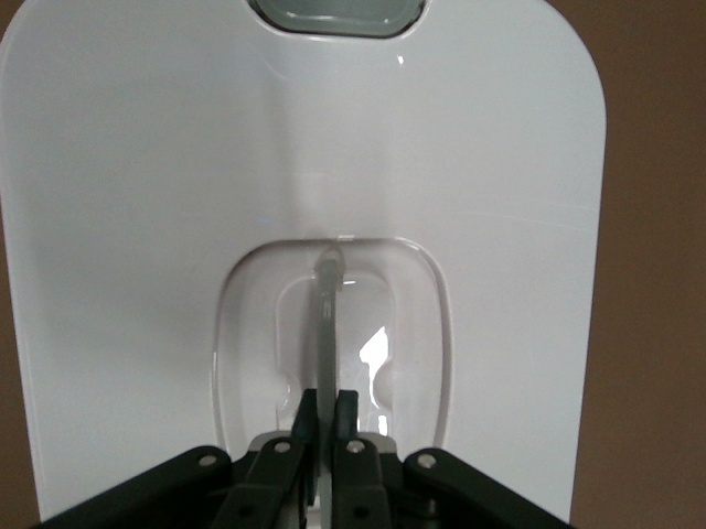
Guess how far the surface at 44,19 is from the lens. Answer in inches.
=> 6 in
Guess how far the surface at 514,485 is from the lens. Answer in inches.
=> 8 in
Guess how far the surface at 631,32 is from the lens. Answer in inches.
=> 13 in
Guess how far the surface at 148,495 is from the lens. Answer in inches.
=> 4 in
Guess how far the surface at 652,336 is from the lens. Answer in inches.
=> 15 in
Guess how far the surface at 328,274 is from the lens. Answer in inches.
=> 7 in
